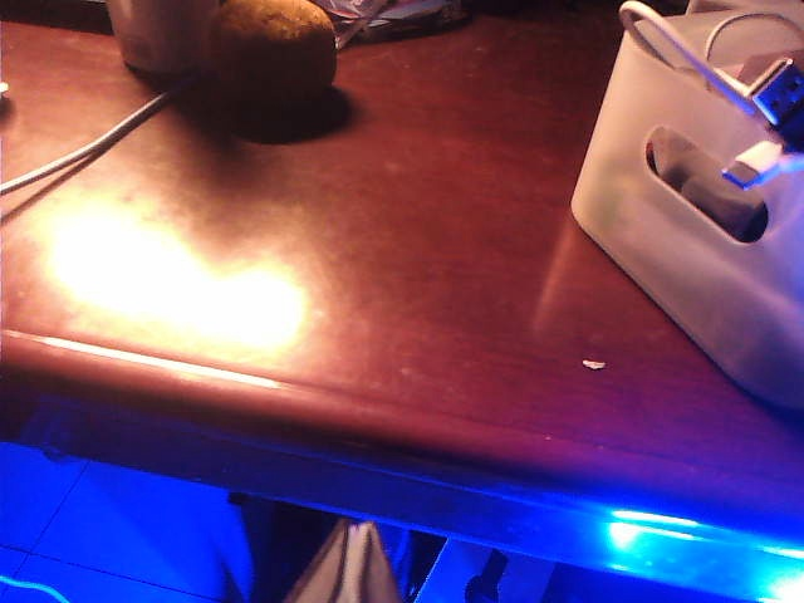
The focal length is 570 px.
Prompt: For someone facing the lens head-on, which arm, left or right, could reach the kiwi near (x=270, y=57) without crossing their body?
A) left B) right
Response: B)

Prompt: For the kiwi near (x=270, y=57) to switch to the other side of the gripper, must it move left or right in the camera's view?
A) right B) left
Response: A)

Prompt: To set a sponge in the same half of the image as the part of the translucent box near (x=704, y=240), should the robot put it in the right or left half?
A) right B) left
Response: A)

